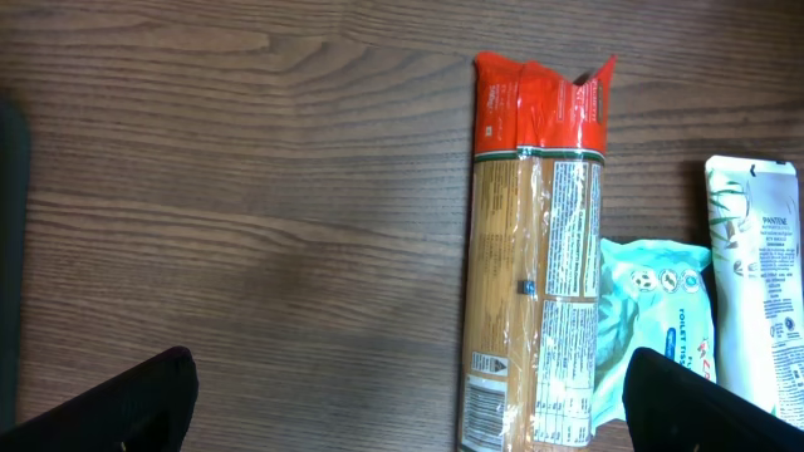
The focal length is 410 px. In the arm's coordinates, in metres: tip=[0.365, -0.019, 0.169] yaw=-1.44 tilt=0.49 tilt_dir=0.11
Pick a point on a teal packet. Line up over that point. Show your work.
Teal packet: at (655, 308)
Going straight down, the gripper lands at: (400, 285)
Offset right in the image ≈ 0.153 m
Offset up in the image ≈ -0.009 m
Image right, in the arm's axes = (cos(yaw), sin(yaw)) = (cos(-1.44), sin(-1.44)) = (0.130, -0.991)
Image up, in the arm's axes = (-sin(yaw), cos(yaw)) = (0.991, 0.130)
Move = offset right · image right + offset up · image up = 0.153 · (0.130, -0.991) + (-0.009) · (0.991, 0.130) = (0.011, -0.153) m
Goal = tip + move = (0.365, -0.019) + (0.011, -0.153) = (0.376, -0.172) m
Length of the move = √(0.011² + (-0.153)²) = 0.153 m
Lined up before moving (within 0.02 m)? 0.153 ≥ 0.02, so no
